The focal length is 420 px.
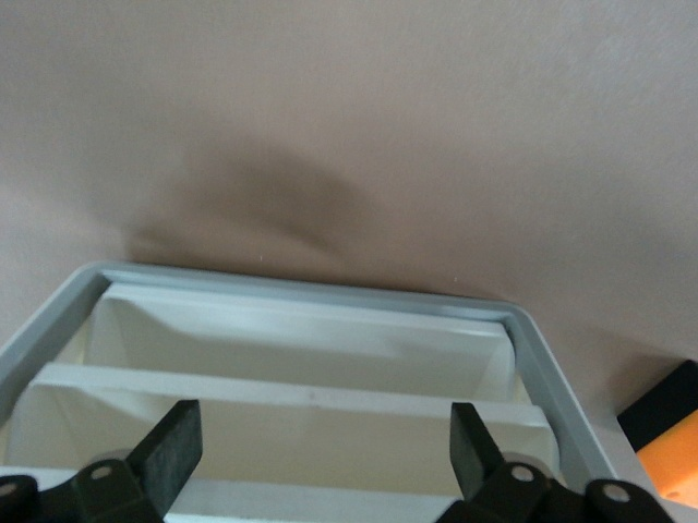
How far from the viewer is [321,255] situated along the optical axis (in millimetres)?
266

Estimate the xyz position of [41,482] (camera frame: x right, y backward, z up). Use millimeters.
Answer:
(-126, -170, -87)

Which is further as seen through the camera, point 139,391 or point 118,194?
point 118,194

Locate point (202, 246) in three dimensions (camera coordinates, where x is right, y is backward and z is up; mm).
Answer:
(-95, -266, 12)

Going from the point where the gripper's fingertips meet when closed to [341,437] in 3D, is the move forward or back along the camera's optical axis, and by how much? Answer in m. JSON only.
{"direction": "forward", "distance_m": 0.049}

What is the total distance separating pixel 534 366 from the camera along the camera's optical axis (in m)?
0.240

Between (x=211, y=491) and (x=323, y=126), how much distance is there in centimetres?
17.7

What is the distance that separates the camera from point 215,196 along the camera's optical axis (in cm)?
24.6

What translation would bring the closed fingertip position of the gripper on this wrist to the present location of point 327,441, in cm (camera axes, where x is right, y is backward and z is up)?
(-0.2, -5.1, -2.8)

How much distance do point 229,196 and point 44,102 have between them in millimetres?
104

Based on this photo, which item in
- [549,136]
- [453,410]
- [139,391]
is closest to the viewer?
[453,410]

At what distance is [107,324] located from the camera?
25.1cm

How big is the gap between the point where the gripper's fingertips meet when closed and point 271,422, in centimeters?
5.5

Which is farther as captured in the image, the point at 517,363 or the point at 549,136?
the point at 517,363

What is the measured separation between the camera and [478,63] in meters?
0.202

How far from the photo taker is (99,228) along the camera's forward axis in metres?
0.261

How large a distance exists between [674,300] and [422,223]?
178 mm

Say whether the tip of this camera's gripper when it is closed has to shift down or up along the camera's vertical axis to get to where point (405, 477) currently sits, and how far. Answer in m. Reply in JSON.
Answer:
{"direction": "down", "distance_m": 0.054}

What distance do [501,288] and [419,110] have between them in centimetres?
12.8

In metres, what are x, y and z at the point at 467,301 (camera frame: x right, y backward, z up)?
(0.075, -0.276, -0.023)

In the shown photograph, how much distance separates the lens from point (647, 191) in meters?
0.234

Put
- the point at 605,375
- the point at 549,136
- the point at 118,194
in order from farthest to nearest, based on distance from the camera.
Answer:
the point at 605,375
the point at 118,194
the point at 549,136

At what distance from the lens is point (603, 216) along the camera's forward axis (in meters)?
0.244

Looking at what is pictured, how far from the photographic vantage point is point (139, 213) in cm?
25.4

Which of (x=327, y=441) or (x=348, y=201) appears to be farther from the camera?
(x=348, y=201)

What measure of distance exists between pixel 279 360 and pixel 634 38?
0.854ft

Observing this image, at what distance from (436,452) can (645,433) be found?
205 mm
